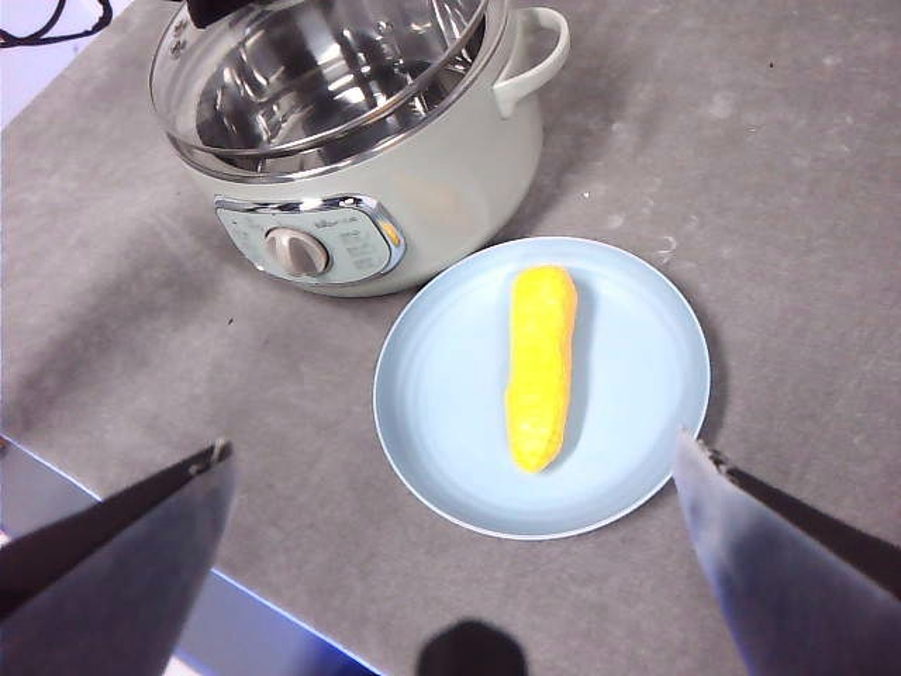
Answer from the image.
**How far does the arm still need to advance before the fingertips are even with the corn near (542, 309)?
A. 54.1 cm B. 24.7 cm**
B.

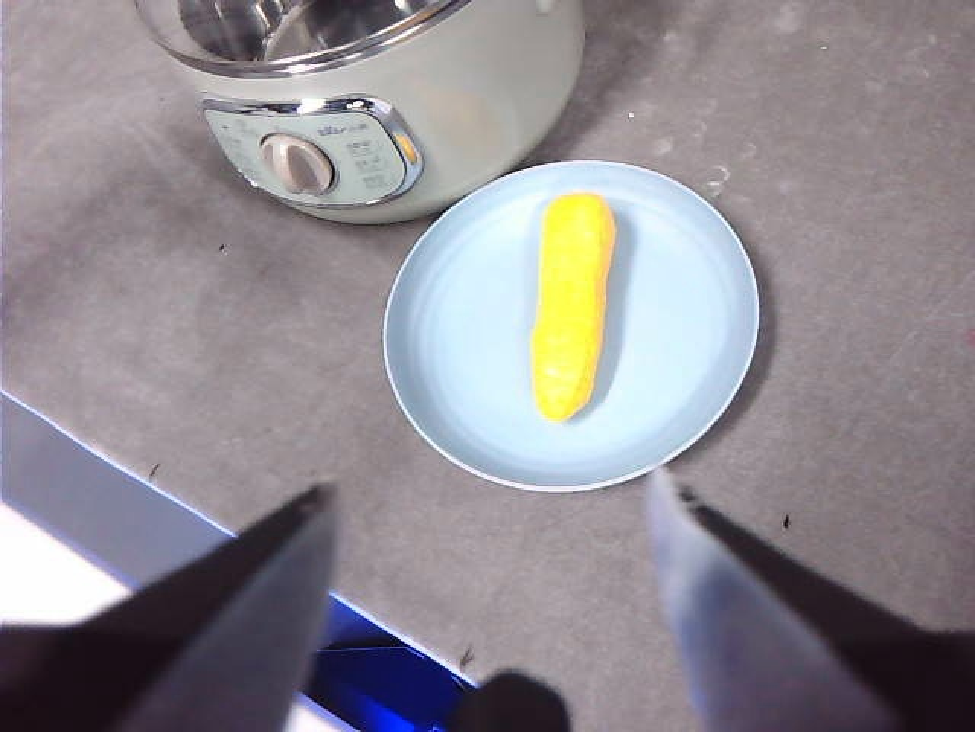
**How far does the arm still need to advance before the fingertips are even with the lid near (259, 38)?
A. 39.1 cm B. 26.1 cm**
A.

